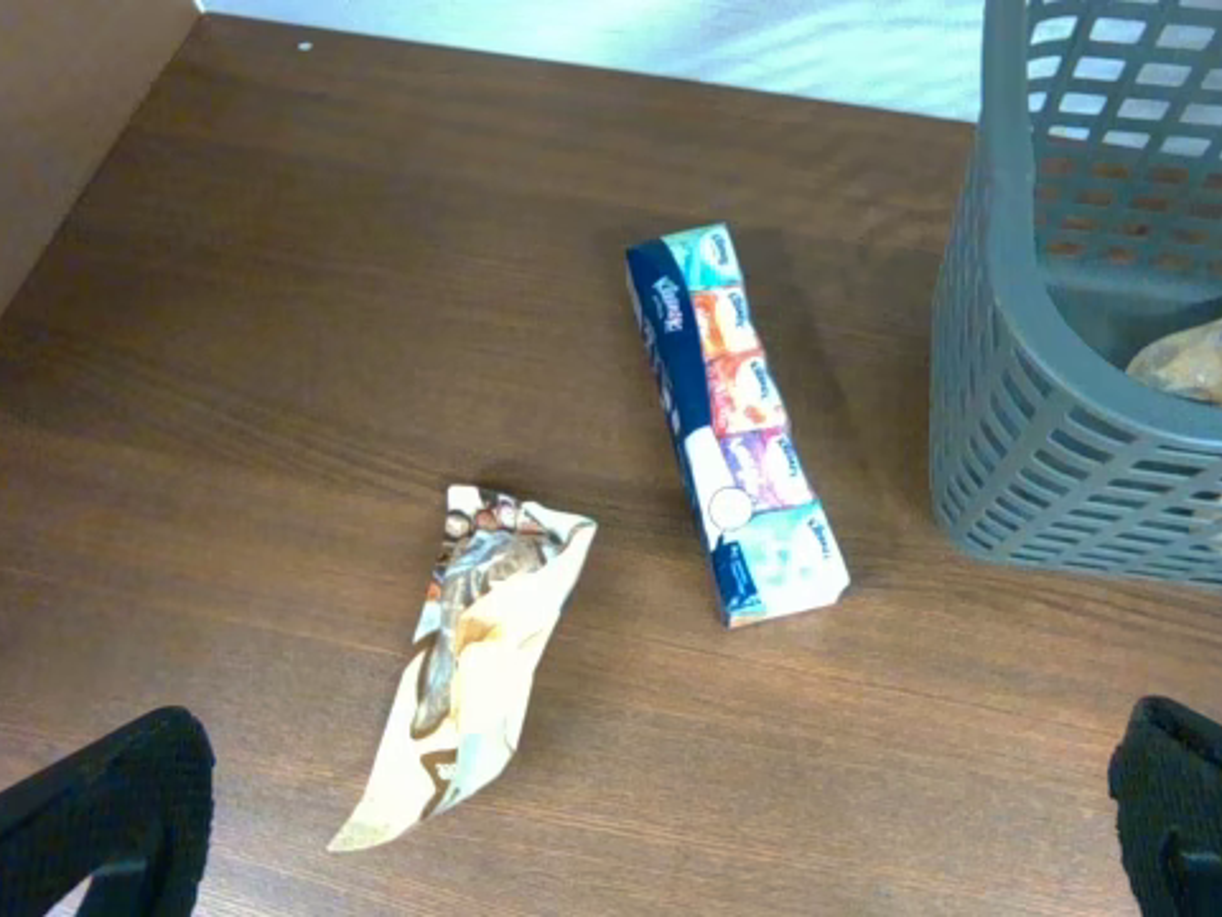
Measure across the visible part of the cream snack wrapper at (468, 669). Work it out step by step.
Physical size ≈ 18.1 cm
Edge pixels: (416, 824), (524, 504)
Size in the image = √((524 − 416)² + (824 − 504)²) = 338 px
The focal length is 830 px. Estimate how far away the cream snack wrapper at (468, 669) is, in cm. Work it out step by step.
Depth = focal length × physical size / size in the image = 830 × 18.1 / 338 = 44.4 cm
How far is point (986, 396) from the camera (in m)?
0.372
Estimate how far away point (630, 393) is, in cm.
58.4
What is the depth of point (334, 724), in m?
0.489
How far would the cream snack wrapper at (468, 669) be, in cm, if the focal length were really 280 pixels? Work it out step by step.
Depth = focal length × physical size / size in the image = 280 × 18.1 / 338 = 15.0 cm
